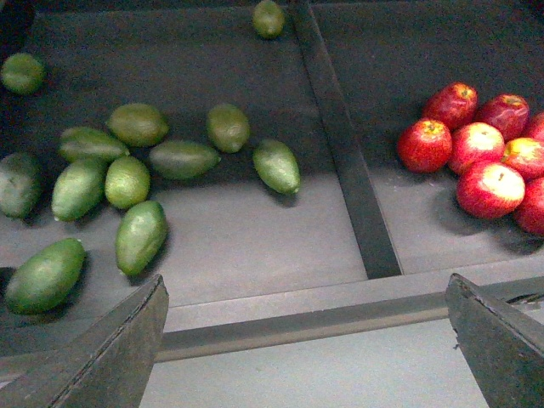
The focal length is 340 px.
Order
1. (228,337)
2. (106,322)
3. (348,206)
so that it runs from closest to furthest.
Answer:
1. (106,322)
2. (228,337)
3. (348,206)

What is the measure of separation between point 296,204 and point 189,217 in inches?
5.97

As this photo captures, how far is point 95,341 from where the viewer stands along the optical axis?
7.1 centimetres

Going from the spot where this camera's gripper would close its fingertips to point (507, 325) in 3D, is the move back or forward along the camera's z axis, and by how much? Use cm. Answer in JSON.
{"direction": "back", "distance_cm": 2.4}

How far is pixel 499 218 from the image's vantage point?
1.612 feet

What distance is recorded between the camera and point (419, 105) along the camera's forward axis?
608mm

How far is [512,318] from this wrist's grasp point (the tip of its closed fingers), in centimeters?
5.3

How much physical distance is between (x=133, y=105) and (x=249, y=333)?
14.67 inches

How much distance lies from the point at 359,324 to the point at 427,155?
0.264 m

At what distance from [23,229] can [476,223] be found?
0.631 meters

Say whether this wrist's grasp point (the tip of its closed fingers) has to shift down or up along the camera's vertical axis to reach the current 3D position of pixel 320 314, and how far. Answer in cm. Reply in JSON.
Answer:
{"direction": "down", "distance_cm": 9.0}

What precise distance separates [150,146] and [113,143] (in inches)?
2.18

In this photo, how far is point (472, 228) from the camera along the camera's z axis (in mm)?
481

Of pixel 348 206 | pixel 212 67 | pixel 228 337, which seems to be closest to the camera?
pixel 228 337

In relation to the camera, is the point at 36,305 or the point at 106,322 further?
the point at 36,305

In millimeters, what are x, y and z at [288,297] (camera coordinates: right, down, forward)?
(17, 93, 352)

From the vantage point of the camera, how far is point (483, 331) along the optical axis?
84 mm

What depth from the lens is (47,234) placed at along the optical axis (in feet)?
1.474

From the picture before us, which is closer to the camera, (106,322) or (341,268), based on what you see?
(106,322)

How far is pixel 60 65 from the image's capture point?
2.049 ft

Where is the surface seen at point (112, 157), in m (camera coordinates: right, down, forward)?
(-0.231, -0.073, 0.486)

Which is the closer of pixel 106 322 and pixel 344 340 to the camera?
pixel 106 322

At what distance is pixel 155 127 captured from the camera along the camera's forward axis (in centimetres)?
50.7

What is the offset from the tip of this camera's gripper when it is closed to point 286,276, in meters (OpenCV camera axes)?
(0.011, 0.065, 0.332)

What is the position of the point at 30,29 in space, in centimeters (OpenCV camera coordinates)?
(-48.4, -35.7, 67.0)

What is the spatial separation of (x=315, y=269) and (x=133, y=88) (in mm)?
453

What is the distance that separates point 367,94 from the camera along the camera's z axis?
2.026 ft
